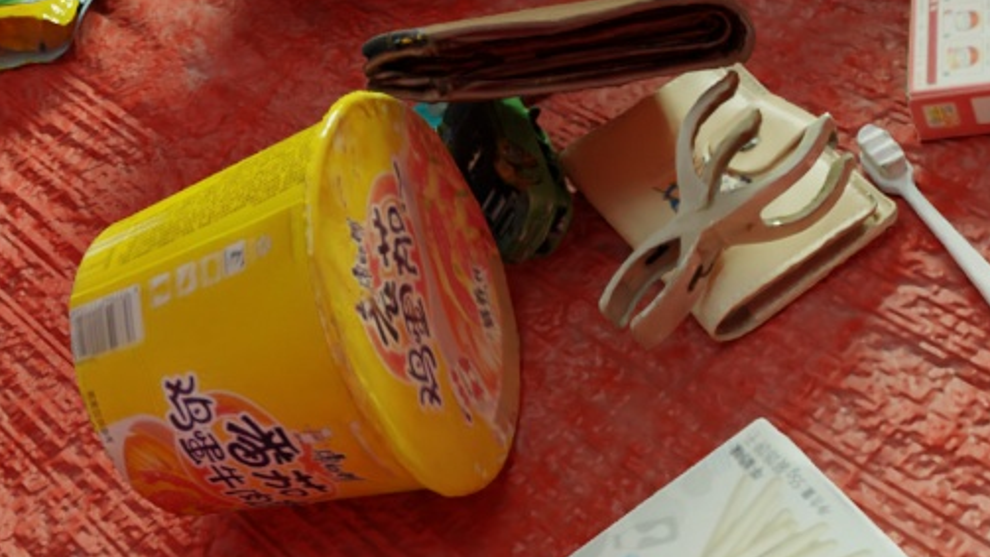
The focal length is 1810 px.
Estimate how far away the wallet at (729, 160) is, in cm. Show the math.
Edges: (601, 301), (833, 124)
True span ≈ 10.8 cm
Span in pixels = √((833 − 601)² + (301 − 124)²) = 292 px
Distance from the camera = focal length × true span / span in pixels = 1810 × 10.8 / 292 = 66.9 cm
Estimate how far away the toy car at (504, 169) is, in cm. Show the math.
Edges: (473, 101), (551, 251)
True span ≈ 6.6 cm
Span in pixels = √((551 − 473)² + (251 − 101)²) = 169 px
Distance from the camera = focal length × true span / span in pixels = 1810 × 6.6 / 169 = 70.7 cm
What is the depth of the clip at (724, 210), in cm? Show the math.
Edges: (737, 70), (610, 323)
True span ≈ 9.9 cm
Span in pixels = √((737 − 610)² + (323 − 70)²) = 283 px
Distance from the camera = focal length × true span / span in pixels = 1810 × 9.9 / 283 = 63.3 cm
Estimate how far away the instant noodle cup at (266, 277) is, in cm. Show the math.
Edges: (68, 308), (513, 308)
True span ≈ 15.3 cm
Span in pixels = 513 − 68 = 445 px
Distance from the camera = focal length × true span / span in pixels = 1810 × 15.3 / 445 = 62.2 cm
